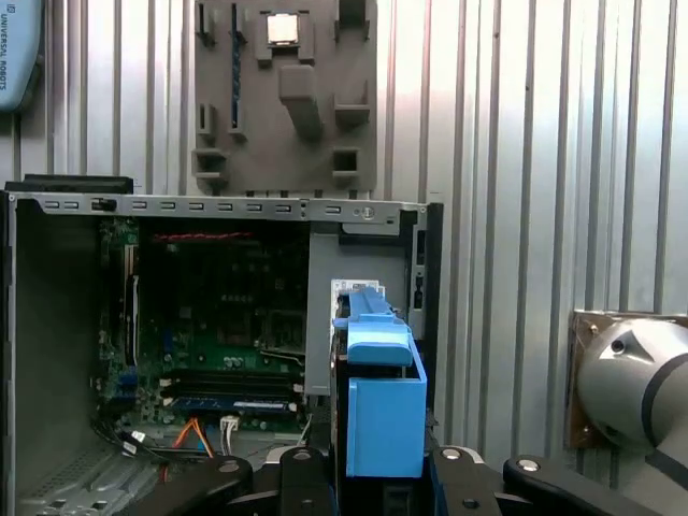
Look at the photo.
straight-line distance the surface at 109,211 to the surface at 604,446	57.5 centimetres
camera depth of the surface at 472,386	50.1 centimetres
depth reading for the surface at 604,446	49.4 centimetres
